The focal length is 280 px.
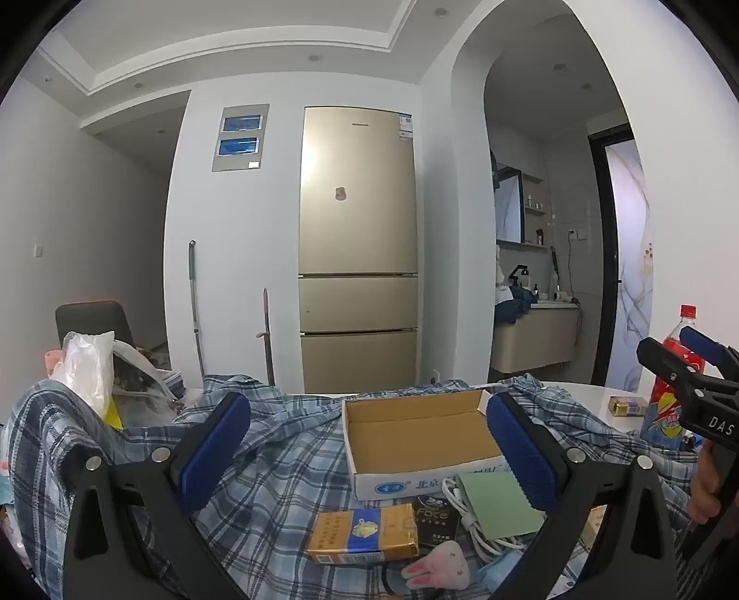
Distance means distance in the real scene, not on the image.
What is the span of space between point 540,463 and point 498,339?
1.634 meters

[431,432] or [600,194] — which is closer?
[431,432]

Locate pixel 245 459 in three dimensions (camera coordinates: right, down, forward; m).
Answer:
(-0.150, 0.179, 0.285)

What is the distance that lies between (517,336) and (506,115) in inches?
69.00

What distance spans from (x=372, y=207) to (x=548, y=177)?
1869mm

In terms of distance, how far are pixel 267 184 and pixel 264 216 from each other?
0.204 metres

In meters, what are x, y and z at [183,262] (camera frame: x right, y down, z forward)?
(-1.155, -0.301, 1.467)

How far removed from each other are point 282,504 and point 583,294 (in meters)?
2.292

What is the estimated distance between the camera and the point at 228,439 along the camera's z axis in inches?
3.16

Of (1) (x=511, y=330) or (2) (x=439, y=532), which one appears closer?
(2) (x=439, y=532)

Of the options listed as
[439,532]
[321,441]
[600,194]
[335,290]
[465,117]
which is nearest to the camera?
[439,532]

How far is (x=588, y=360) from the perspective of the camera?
1658 mm

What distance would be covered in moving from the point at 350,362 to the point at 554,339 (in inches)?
51.70

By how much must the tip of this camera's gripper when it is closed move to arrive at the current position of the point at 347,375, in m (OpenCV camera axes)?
(-0.098, 0.248, 1.111)

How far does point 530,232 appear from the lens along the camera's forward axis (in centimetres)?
193.3

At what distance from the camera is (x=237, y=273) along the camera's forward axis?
5.086 feet

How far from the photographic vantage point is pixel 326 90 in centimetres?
150.1

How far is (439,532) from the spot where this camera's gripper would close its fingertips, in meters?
0.168

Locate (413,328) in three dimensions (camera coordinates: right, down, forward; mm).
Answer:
(200, 79, 1281)

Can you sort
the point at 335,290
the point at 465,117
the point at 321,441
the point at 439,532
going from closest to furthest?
1. the point at 439,532
2. the point at 321,441
3. the point at 335,290
4. the point at 465,117

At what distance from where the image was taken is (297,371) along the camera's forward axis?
1693 millimetres

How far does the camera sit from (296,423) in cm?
38.2

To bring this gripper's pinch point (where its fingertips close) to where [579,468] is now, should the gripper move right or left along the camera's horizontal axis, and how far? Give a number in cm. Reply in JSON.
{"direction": "right", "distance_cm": 6.0}

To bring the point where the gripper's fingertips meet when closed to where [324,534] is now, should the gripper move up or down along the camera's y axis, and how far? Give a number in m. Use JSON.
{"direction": "down", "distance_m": 0.147}

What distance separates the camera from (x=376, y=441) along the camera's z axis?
14.33 inches

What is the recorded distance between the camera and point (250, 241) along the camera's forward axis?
1544 millimetres
